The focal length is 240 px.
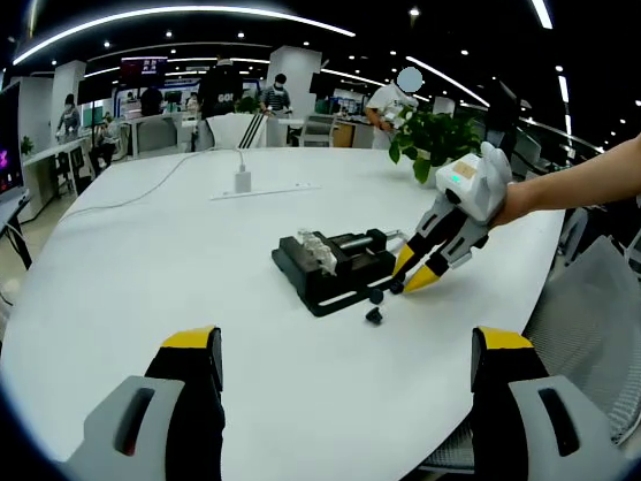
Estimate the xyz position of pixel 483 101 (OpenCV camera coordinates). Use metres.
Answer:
(3.924, -3.375, 4.230)

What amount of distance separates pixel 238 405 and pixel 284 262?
0.186 m

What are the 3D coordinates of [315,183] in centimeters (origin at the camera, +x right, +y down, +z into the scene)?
(-1.4, -16.3, 68.5)

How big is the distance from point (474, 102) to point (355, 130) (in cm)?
319.0

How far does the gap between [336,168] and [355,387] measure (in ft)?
2.605

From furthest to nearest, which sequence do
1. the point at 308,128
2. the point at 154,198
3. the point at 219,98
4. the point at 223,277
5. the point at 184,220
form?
the point at 308,128 → the point at 219,98 → the point at 154,198 → the point at 184,220 → the point at 223,277

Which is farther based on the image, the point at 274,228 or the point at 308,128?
the point at 308,128

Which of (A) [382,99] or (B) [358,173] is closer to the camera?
(B) [358,173]

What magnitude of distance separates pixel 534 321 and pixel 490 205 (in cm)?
24.4

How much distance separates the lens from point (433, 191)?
30.34 inches

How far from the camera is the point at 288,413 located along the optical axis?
0.530 ft

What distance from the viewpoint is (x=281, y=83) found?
406.6 cm

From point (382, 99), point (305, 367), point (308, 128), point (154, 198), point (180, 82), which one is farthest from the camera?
point (180, 82)

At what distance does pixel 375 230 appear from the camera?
14.22 inches

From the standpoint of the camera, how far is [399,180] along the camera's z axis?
0.836m

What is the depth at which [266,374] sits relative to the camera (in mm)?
193

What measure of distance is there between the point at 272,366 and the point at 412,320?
0.550 ft

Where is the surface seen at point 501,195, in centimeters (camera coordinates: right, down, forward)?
(19.2, -4.7, 20.5)

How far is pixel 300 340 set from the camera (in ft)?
0.764

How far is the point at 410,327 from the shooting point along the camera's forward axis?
0.835ft

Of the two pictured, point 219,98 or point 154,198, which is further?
point 219,98

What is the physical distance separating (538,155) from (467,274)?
17.041ft

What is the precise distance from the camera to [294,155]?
3.290ft
